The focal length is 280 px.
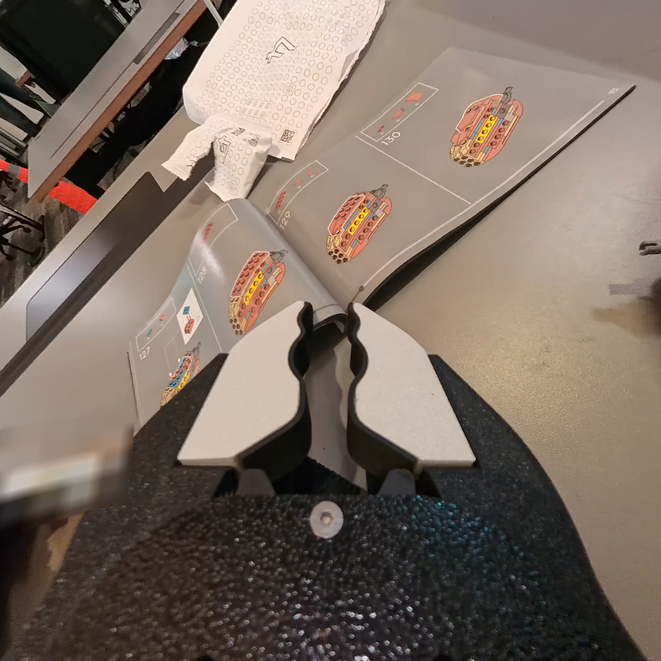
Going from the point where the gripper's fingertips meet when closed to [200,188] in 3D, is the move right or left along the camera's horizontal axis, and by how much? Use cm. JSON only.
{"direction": "left", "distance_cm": 13.6}

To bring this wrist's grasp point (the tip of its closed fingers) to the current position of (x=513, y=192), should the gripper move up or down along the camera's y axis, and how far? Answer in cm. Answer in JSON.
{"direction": "up", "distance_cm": 6.3}

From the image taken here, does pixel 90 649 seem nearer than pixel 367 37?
Yes

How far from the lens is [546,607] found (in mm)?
40

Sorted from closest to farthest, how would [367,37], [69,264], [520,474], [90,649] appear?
[90,649] → [520,474] → [367,37] → [69,264]

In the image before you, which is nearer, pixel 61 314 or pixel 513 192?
pixel 513 192

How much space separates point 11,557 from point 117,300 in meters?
0.220

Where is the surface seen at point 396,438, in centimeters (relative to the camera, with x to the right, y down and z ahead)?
(1.6, 2.6, 6.7)

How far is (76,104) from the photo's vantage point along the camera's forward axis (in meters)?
1.363

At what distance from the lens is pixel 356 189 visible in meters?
0.184

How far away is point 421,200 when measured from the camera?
0.162 meters

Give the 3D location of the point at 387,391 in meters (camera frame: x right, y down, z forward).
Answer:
(0.016, 0.018, 0.079)

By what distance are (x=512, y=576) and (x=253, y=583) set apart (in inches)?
1.56

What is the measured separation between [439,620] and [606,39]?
0.897 ft

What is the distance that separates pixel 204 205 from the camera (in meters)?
0.278

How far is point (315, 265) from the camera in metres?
0.176

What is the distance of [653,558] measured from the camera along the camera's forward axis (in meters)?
0.089

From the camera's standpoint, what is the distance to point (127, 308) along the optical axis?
0.898 ft

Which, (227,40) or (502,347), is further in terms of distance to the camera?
(227,40)

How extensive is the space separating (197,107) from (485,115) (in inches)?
10.74

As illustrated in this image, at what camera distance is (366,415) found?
0.072 meters

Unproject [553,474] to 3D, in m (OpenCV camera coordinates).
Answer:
(0.085, 0.055, 0.105)

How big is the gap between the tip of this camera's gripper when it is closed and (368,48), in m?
0.268

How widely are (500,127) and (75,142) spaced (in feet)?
5.217

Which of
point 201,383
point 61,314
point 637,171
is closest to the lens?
point 201,383

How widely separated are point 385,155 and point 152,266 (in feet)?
0.797

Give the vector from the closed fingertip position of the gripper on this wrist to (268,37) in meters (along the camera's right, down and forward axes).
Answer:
(-0.062, -0.281, 0.134)
